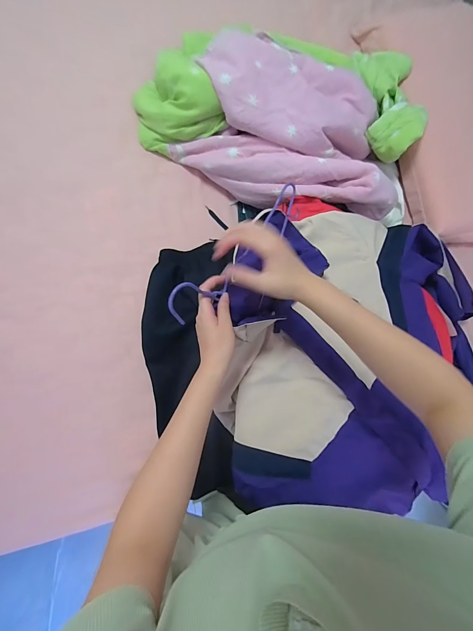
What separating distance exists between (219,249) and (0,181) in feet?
2.27

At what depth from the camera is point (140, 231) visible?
764mm

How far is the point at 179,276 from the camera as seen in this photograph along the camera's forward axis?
0.73 metres

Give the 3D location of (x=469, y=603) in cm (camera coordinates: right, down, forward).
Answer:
(14.1, 17.4, 17.8)

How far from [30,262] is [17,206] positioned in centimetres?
13.8

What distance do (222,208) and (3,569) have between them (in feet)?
5.42

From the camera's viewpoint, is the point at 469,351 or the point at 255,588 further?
the point at 469,351

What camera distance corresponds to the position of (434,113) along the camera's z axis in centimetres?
84.1

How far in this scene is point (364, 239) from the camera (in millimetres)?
614

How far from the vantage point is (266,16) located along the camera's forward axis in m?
0.98

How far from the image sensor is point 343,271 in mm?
578

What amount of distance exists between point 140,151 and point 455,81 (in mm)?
910

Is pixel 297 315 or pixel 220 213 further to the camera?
pixel 220 213

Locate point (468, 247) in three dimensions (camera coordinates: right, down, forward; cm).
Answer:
(68.3, -20.1, 86.5)

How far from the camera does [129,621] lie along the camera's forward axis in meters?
0.21

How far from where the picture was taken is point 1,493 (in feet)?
2.72

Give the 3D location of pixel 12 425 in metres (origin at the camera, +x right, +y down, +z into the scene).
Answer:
(-0.615, 0.302, 0.808)

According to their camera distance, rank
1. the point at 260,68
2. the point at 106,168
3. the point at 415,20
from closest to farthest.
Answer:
1. the point at 260,68
2. the point at 106,168
3. the point at 415,20

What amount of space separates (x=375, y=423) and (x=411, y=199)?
2.177ft

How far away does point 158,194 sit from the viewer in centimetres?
77.5

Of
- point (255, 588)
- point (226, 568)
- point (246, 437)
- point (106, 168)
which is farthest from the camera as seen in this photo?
point (106, 168)

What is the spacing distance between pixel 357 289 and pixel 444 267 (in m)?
0.39
